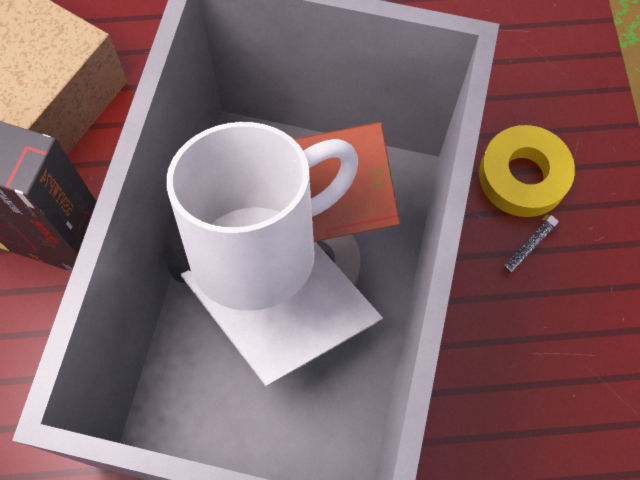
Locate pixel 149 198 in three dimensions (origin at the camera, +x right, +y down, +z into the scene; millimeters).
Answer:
(-107, -26, 512)

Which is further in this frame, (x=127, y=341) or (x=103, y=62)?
(x=103, y=62)

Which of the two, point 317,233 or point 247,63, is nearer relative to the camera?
point 317,233

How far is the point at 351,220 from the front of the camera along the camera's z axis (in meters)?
0.507

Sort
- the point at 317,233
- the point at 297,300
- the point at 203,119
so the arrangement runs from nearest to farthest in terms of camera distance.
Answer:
the point at 317,233 → the point at 297,300 → the point at 203,119

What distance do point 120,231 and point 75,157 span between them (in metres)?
0.205

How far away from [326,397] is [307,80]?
228 millimetres

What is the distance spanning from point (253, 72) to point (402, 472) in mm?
316

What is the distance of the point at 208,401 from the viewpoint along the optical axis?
580mm

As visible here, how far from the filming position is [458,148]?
0.464 m

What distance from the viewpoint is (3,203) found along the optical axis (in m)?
0.493

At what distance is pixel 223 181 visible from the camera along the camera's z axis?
0.475 meters

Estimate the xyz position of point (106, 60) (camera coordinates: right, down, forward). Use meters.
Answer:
(-0.164, -0.138, 0.626)

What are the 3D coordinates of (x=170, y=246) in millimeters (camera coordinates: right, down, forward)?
(-101, 4, 551)

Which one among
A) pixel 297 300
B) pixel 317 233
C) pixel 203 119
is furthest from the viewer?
pixel 203 119

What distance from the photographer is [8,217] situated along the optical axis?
0.521 metres

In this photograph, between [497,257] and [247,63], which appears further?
[497,257]

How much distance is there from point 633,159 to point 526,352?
186mm

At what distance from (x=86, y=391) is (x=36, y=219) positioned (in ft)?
0.369

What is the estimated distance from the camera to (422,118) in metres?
0.598

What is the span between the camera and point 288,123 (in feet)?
2.144

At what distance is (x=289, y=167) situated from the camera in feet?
1.486

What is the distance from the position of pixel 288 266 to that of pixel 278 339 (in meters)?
0.106
